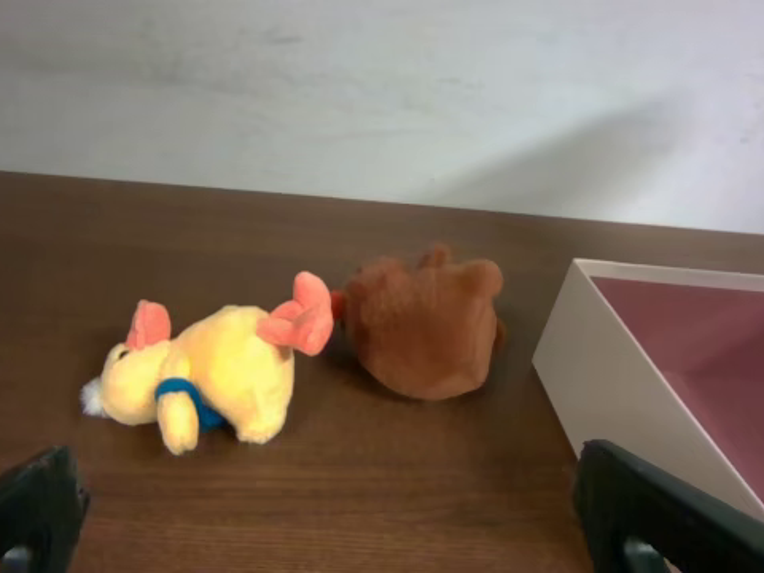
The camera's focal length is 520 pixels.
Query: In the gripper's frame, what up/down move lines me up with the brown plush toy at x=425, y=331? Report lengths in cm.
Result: Go 9.6 centimetres down.
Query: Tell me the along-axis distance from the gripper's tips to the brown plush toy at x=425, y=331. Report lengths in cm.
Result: I'd say 21.0 centimetres.
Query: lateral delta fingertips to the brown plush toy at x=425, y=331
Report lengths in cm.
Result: About 5.7 centimetres to the right.
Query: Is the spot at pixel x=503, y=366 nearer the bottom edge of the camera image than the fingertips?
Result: No.
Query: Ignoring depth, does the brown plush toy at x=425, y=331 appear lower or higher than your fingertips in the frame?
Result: In the frame, the brown plush toy at x=425, y=331 appears higher than the fingertips.
